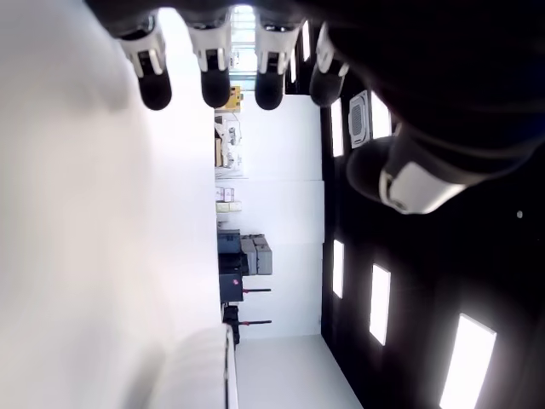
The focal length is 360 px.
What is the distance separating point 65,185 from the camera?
76mm

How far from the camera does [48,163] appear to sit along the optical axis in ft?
0.22

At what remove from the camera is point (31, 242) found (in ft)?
0.20

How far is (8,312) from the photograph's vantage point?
1.93 inches

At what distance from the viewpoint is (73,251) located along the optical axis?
80mm

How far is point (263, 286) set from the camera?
400.1cm

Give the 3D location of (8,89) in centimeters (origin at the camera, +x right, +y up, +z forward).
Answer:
(-4.9, 2.2, 4.8)

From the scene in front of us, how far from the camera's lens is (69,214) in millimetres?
78

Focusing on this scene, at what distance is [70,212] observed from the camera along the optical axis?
0.08 meters

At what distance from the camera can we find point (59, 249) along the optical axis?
0.07 m
